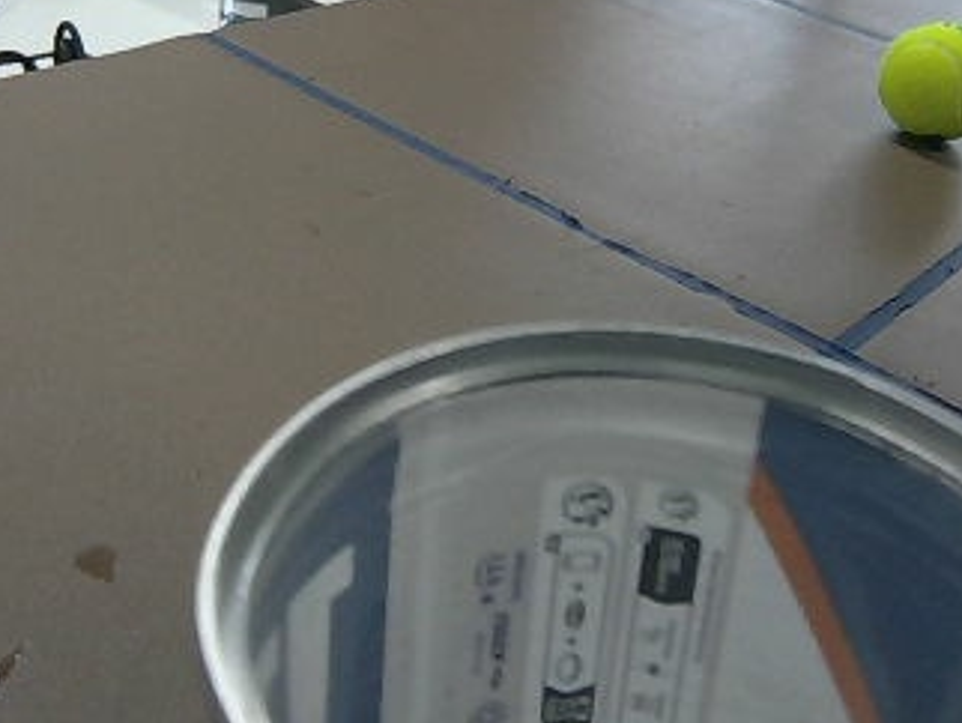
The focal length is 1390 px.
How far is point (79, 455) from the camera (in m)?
0.44
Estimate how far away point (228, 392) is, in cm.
48.1
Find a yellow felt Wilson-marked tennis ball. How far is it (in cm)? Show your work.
Pixel: (939, 82)
Endpoints: (942, 22), (942, 138)
Apparent size = 138 − 22 = 116 px
Real size ≈ 6.4 cm
Distance = focal length × real size / apparent size = 1390 × 6.4 / 116 = 76.7 cm
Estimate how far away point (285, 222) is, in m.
0.59
